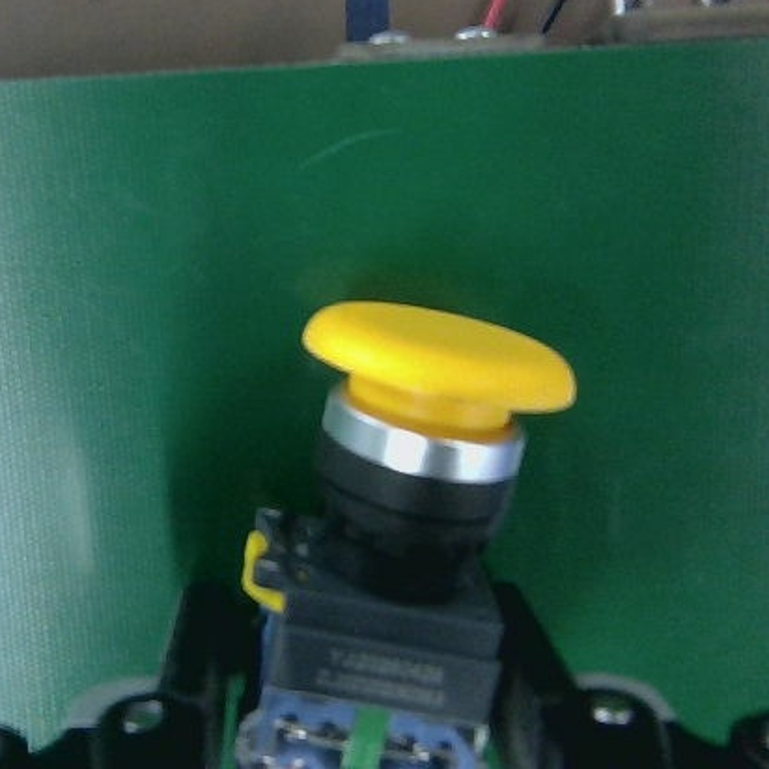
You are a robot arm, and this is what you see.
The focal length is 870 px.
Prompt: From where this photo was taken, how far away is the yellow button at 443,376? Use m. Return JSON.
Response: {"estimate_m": 0.121}

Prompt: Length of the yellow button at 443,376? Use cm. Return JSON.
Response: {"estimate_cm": 4.1}

